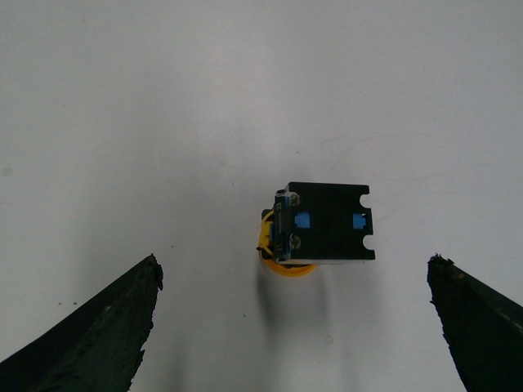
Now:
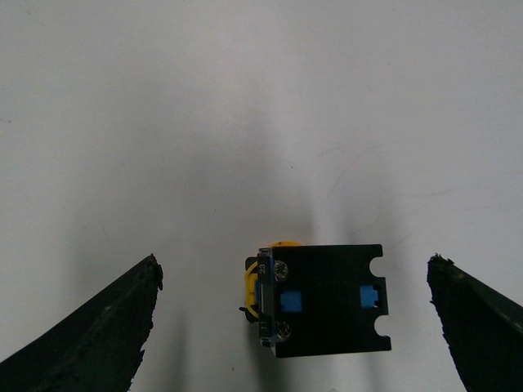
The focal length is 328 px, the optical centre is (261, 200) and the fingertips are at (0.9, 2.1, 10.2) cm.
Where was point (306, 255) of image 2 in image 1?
[313, 189]
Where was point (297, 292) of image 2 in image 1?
[307, 214]
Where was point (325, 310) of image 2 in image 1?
[326, 229]
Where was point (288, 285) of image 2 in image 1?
[300, 208]
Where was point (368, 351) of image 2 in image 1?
[357, 260]
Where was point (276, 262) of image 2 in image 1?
[291, 194]
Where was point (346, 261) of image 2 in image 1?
[342, 195]
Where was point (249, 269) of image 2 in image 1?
[265, 218]
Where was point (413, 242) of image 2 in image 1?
[397, 217]
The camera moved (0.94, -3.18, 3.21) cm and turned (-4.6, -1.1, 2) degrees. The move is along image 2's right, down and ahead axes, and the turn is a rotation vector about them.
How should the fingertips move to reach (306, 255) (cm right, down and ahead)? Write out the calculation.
In image 1: (313, 189)
Lens distortion: small
Without the rotation = (313, 189) rotated by (4.6, 1.1, -2) degrees = (319, 160)
Disparity in y = 160 − 255 = -95 px
Pixels from centre = 160 − 200 = -40 px
Depth = (focal length × move down − pixels from centre × move ahead) / disparity = (328 × (-3.18) − (-40) × 3.21) / (-95) = (-1043.04 − (-128.4)) / (-95) = -914.64 / (-95) = 9.6 cm
Right of the camera = (x − centre x) × depth / focal length = (306 − 261) × 9.6 / 328 = 1.3 cm
Down from the camera = (y − centre y) × depth / focal length = (255 − 200) × 9.6 / 328 = 1.6 cm
From the fingertips = (right, down, depth) − fingertips = (1.3, 1.6, 9.6) − (0.9, 2.1, 10.2) = (0.4, -0.5, -0.6) cm
Between the fingers? yes
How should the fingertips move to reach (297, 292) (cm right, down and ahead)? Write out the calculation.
In image 1: (307, 214)
Lens distortion: small
Without the rotation = (307, 214) rotated by (4.6, 1.1, -2) degrees = (313, 186)
Disparity in y = 186 − 292 = -106 px
Pixels from centre = 186 − 200 = -14 px
Depth = (focal length × move down − pixels from centre × move ahead) / disparity = (328 × (-3.18) − (-14) × 3.21) / (-106) = (-1043.04 − (-44.94)) / (-106) = -998.1 / (-106) = 9.4 cm
Right of the camera = (x − centre x) × depth / focal length = (297 − 261) × 9.4 / 328 = 1.0 cm
Down from the camera = (y − centre y) × depth / focal length = (292 − 200) × 9.4 / 328 = 2.6 cm
From the fingertips = (right, down, depth) − fingertips = (1.0, 2.6, 9.4) − (0.9, 2.1, 10.2) = (0.1, 0.5, -0.8) cm
Between the fingers? yes
